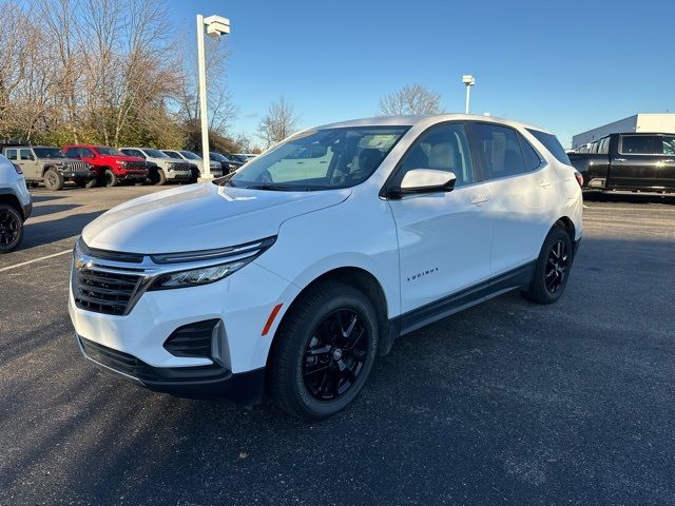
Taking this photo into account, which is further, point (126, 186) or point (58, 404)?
point (126, 186)

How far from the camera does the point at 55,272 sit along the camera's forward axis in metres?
5.98

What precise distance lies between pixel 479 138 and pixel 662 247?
5681 millimetres

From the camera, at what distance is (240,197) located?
2857mm

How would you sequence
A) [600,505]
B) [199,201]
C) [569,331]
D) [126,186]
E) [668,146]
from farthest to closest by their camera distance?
[126,186], [668,146], [569,331], [199,201], [600,505]

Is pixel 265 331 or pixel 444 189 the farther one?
pixel 444 189

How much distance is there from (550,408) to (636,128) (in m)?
54.1

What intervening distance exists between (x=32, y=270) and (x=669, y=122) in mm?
57870

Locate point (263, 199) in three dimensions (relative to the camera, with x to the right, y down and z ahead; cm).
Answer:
(-43, -31, 273)

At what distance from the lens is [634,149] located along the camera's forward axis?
1302cm

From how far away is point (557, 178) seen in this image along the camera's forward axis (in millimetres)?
4527

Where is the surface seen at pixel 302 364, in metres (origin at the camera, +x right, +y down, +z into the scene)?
(-0.19, 0.59, 2.47)

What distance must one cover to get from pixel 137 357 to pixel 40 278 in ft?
14.3

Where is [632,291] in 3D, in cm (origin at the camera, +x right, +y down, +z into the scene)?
(327, 43, 518)

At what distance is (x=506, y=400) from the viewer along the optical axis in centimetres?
292

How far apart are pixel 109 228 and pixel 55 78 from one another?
108 ft

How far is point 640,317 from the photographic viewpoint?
4.36 meters

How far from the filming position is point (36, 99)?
2856 centimetres

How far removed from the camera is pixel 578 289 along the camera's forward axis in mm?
5258

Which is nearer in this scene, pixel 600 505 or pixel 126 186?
pixel 600 505

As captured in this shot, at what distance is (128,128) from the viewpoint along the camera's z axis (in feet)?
110

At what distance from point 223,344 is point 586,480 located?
6.00ft

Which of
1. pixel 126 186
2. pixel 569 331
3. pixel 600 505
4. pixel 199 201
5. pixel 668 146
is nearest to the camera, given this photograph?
pixel 600 505
